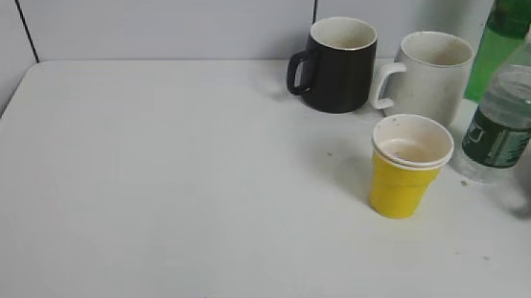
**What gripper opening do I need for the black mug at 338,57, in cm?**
9.8 cm

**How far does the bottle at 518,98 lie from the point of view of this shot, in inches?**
17.5 in

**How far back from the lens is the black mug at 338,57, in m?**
0.550 m

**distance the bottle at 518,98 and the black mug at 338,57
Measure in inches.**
7.6 in

